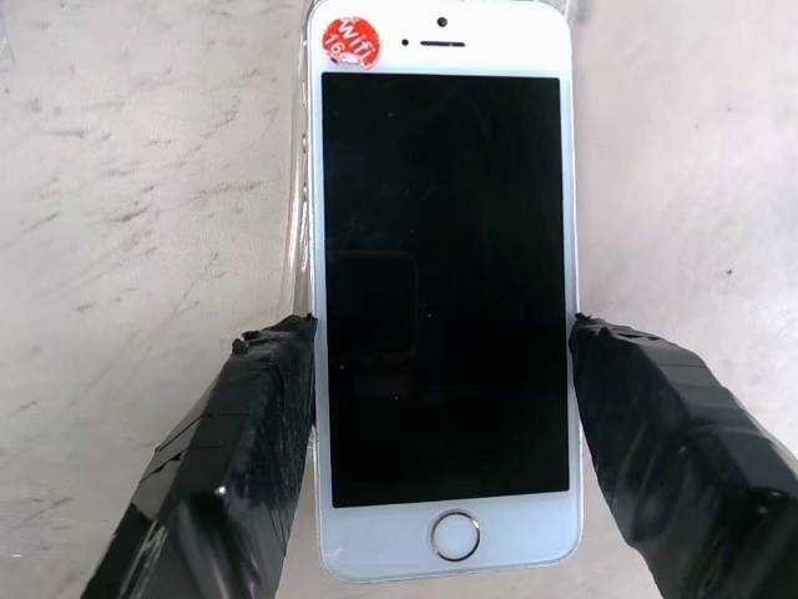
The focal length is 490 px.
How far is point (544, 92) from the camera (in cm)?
10.3
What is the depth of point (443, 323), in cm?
9.8
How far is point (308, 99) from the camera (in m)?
0.10
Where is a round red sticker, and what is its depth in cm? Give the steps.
Pixel: (350, 41)
Endpoints: (323, 35), (379, 45)
Apparent size = √((379 − 323)² + (45 − 35)²) = 57 px
Real size ≈ 1.1 cm
Distance = focal length × real size ÷ apparent size = 490 × 1.1 ÷ 57 = 9.5 cm
